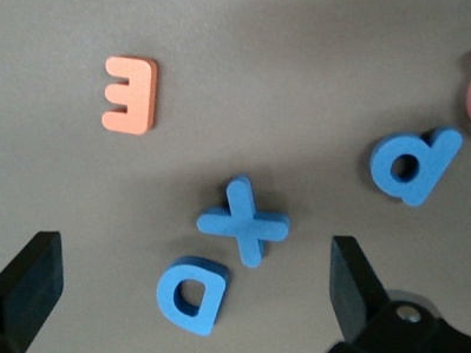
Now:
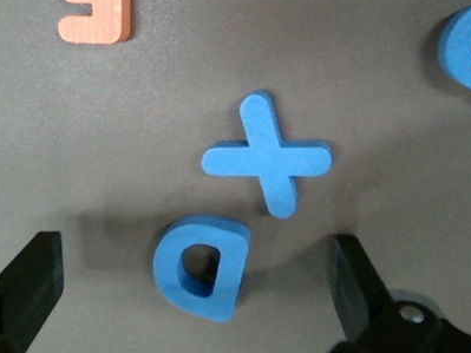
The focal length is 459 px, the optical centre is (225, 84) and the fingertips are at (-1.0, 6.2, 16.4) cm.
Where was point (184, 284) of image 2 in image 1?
[178, 306]
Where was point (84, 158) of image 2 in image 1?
[109, 212]
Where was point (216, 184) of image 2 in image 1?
[206, 240]
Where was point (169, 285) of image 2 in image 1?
[167, 305]
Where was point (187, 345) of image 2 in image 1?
[176, 348]
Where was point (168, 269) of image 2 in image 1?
[167, 295]
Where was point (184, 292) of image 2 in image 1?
[177, 311]
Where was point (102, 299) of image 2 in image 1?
[115, 311]
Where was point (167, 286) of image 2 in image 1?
[165, 306]
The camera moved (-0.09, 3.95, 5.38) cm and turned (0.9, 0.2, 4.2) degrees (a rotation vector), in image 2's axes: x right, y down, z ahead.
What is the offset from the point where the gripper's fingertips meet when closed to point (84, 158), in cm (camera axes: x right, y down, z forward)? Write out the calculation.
Match in image 1: (109, 212)
Lens distortion: small
Corrected for the turn = (109, 212) rotated by (-0.9, -0.2, -4.2) degrees = (117, 228)
Parallax in y = 228 - 158 = 70 px
Pixels from centre = 228 - 84 = 144 px
Depth = (focal length * move down - pixels from centre * move ahead) / parallax = (459 * 3.95 - 144 * 5.38) / 70 = (1813.05 - 774.72) / 70 = 1038.33 / 70 = 14.8 cm
Right of the camera = (x - centre x) * depth / focal length = (84 - 225) * 14.8 / 459 = -4.5 cm
Down from the camera = (y - centre y) * depth / focal length = (158 - 84) * 14.8 / 459 = 2.4 cm
From the fingertips = (right, down, depth) - fingertips = (-4.5, 2.4, 14.8) - (-1.0, 6.2, 16.4) = (-3.5, -3.8, -1.6) cm
Would the fingertips close on that exact spot? no
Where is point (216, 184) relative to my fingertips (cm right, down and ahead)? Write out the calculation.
Match in image 1: (206, 240)
Lens distortion: small
Corrected for the turn = (206, 240) rotated by (-0.9, -0.2, -4.2) degrees = (216, 249)
Parallax in y = 249 - 184 = 65 px
Pixels from centre = 249 - 84 = 165 px
Depth = (focal length * move down - pixels from centre * move ahead) / parallax = (459 * 3.95 - 165 * 5.38) / 65 = (1813.05 - 887.7) / 65 = 925.35 / 65 = 14.2 cm
Right of the camera = (x - centre x) * depth / focal length = (216 - 225) * 14.2 / 459 = -0.3 cm
Down from the camera = (y - centre y) * depth / focal length = (184 - 84) * 14.2 / 459 = 3.1 cm
From the fingertips = (right, down, depth) - fingertips = (-0.3, 3.1, 14.2) - (-1.0, 6.2, 16.4) = (0.7, -3.1, -2.2) cm
Would the fingertips close on that exact spot? no
